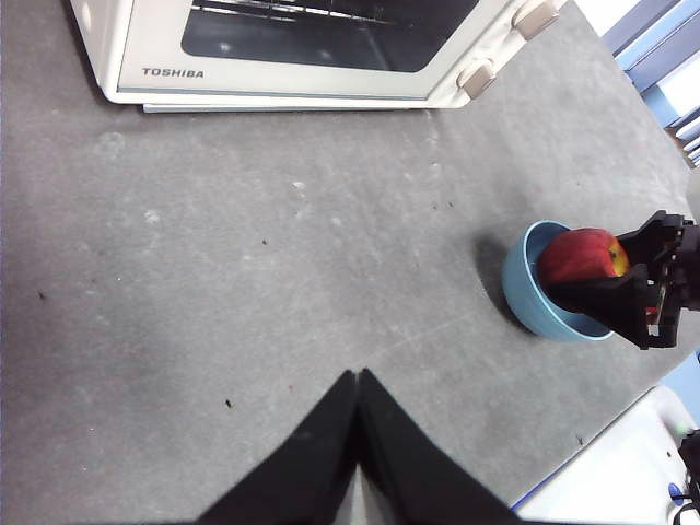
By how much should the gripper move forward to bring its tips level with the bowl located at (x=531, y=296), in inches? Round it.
11 in in the pointing direction.
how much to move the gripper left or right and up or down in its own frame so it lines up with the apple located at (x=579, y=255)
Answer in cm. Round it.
To center the apple located at (x=579, y=255) on the tool axis, the gripper moves 19 cm right and 8 cm down.
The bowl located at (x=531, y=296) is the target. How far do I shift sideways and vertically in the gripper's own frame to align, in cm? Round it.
The alignment correction needed for the bowl located at (x=531, y=296) in the gripper's frame is 15 cm right and 11 cm down.
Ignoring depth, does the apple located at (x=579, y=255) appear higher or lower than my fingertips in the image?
In the image, the apple located at (x=579, y=255) appears higher than the fingertips.
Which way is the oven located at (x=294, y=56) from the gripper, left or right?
Going by the photo, left.
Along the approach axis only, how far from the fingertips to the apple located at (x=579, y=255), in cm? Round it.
Close to 31 cm.
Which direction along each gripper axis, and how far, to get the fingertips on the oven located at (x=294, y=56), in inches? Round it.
The fingertips will meet the oven located at (x=294, y=56) after a gripper-frame move of 2 in left, 3 in up and 12 in forward.
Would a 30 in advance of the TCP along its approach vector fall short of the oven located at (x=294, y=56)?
no
